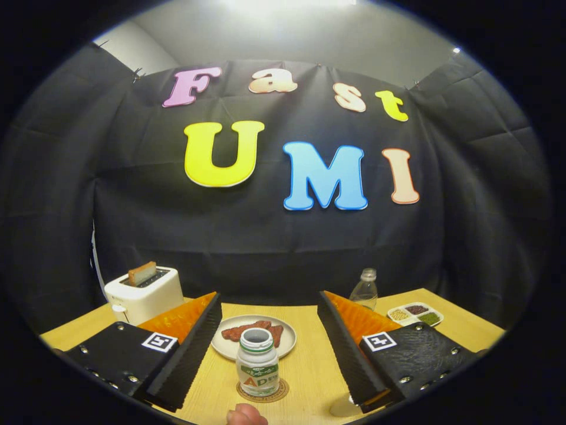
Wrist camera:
Question: What's the distance from my viewpoint to pixel <328, 183> in cm?
Answer: ~65.9 cm

Question: Depth estimate for pixel <299, 114>, please. Give it in cm.
Answer: ~65.5 cm

Question: Estimate the camera's range to pixel <384, 149>. Give it in cm.
Answer: ~68.8 cm

Question: Need depth of pixel <155, 259> from the camera. Give it in cm.
Answer: ~59.0 cm

Question: Quick sanity check: pixel <313, 277> more than 100 cm out from the camera?
Answer: Nope

